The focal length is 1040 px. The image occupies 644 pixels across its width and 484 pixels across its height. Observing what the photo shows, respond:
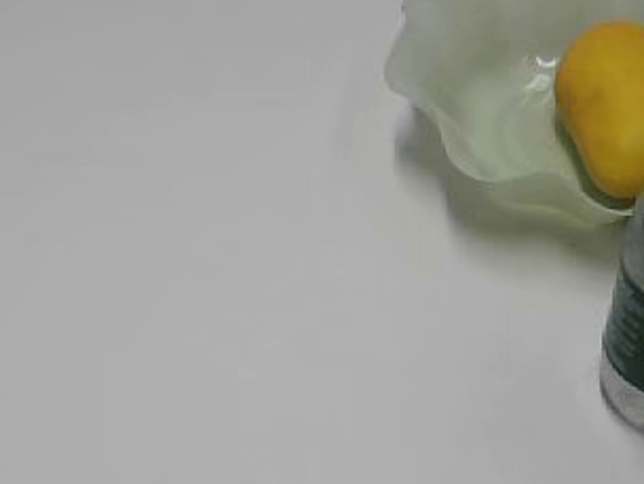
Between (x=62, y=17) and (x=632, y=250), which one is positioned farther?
(x=62, y=17)

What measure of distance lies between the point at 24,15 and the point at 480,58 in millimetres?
272

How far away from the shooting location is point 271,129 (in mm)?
567

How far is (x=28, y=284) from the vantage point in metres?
0.489

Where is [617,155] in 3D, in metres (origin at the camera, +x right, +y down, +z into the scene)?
(0.141, -0.042, 0.487)

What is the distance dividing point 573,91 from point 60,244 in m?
0.262

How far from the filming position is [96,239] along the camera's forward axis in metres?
0.509

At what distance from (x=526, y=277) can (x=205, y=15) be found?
10.94 inches

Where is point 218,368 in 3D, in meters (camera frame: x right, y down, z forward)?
(-0.044, 0.054, 0.449)

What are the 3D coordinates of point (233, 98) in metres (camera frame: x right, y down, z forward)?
(-0.048, -0.079, 0.588)

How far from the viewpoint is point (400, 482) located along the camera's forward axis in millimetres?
404

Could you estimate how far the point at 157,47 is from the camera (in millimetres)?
624

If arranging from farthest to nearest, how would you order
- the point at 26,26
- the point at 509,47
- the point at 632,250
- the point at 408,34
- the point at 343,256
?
the point at 26,26 → the point at 509,47 → the point at 408,34 → the point at 343,256 → the point at 632,250

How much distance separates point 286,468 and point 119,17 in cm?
33.9

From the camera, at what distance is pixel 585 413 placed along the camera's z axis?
0.424 metres

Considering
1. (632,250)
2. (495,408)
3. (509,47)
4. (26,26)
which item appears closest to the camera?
(632,250)

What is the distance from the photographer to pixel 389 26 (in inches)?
25.10

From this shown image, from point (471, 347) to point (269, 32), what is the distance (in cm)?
26.6

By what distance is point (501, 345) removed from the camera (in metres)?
0.452

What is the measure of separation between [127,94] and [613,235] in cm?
27.5

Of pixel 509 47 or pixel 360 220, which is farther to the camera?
pixel 509 47

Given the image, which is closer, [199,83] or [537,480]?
[537,480]

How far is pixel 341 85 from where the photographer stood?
594 millimetres
